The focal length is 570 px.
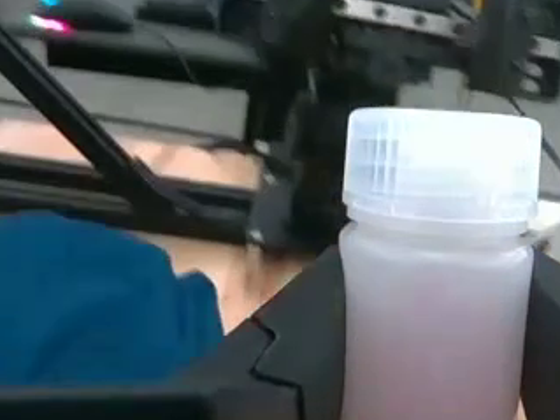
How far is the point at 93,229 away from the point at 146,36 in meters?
0.504

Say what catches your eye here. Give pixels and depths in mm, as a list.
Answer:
- frosted white screw-cap plastic bottle (437, 297): 84 mm

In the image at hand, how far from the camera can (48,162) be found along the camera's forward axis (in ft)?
1.874

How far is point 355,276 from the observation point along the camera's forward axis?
9.1 centimetres

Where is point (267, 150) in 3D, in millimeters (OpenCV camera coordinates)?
(-12, -68, 654)

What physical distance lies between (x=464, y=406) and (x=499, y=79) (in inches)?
9.05

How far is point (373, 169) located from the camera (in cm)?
8.8

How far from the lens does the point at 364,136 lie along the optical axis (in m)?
0.089

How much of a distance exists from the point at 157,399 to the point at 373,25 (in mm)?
281

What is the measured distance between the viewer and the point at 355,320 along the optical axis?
91mm

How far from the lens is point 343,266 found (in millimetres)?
93

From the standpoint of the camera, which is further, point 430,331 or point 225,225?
point 225,225

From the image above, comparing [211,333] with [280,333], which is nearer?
[280,333]

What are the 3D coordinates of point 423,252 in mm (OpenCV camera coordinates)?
(22, 6, 84)

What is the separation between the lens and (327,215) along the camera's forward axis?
51.0 cm

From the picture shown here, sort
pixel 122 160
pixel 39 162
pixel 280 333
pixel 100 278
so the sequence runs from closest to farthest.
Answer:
pixel 280 333 < pixel 100 278 < pixel 122 160 < pixel 39 162

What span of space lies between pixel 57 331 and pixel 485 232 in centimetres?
26.5

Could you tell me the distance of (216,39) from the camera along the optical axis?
2.787ft
